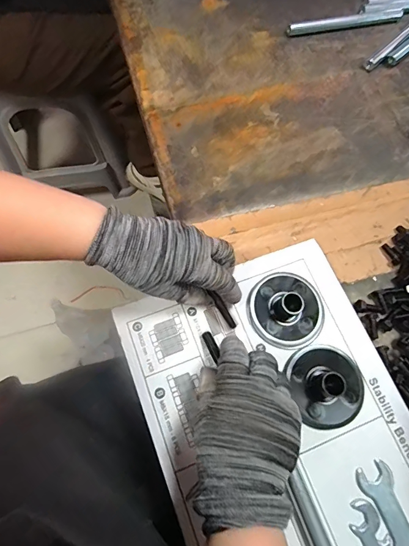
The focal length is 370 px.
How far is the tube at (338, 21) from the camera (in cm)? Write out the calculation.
Endpoints: (285, 31), (403, 13)
Physical size ≈ 17.4 cm
Apparent size = √((403 − 285)² + (31 − 13)²) = 119 px
Distance from the camera = focal length × physical size / apparent size = 370 × 17.4 / 119 = 54.1 cm
